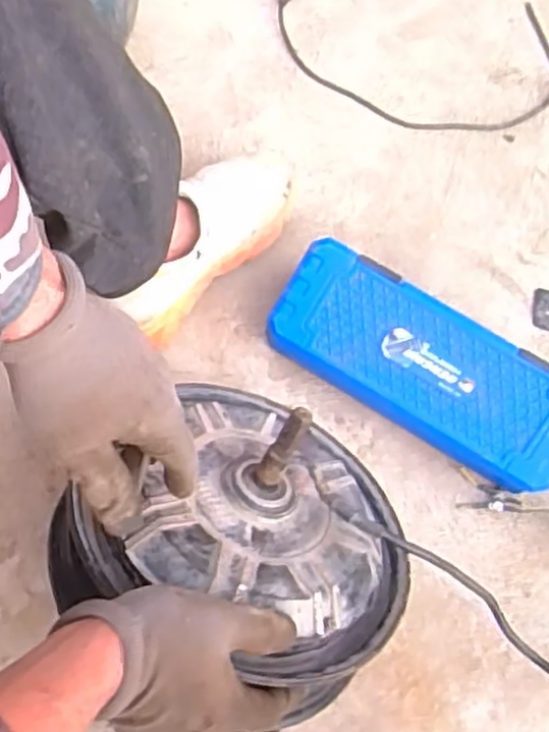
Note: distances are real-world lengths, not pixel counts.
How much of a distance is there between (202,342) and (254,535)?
0.905ft

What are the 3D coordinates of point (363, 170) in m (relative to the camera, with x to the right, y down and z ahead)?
(0.100, -0.222, 0.831)

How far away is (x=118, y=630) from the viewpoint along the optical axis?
1.293 feet

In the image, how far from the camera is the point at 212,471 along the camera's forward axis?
53.0cm

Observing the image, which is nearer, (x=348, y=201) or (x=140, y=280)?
(x=140, y=280)

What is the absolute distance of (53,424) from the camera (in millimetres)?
366

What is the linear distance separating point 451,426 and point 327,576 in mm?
237

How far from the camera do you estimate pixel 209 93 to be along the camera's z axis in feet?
2.798

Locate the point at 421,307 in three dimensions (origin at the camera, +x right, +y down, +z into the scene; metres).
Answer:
(0.134, -0.053, 0.670)

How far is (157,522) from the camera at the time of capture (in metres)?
0.475

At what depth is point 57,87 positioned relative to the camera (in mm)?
474

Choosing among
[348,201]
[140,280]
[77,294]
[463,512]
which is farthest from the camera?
[348,201]

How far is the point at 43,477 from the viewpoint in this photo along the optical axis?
67.4 centimetres

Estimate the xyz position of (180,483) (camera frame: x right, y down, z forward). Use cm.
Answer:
(-5.8, 7.2, 44.9)

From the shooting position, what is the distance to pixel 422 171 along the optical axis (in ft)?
2.769

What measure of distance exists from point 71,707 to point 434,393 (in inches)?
16.91

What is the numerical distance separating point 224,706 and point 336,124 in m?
0.653

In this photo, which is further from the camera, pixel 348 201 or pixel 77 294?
pixel 348 201

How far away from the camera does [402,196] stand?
83.0 cm

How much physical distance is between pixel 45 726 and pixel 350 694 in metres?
0.362

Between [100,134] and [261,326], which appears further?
[261,326]

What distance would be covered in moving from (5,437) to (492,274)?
1.772 feet

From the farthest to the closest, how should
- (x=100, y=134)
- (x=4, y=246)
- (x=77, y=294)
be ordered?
(x=100, y=134), (x=77, y=294), (x=4, y=246)
